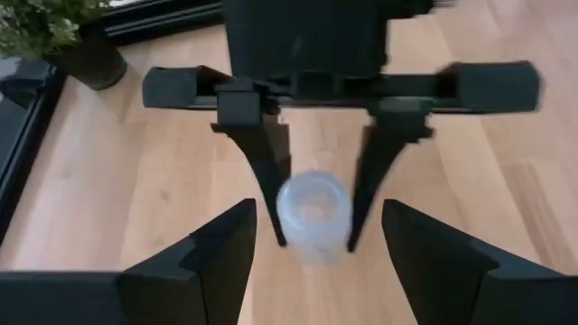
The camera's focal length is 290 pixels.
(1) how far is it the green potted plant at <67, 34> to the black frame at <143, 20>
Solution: 7.1 inches
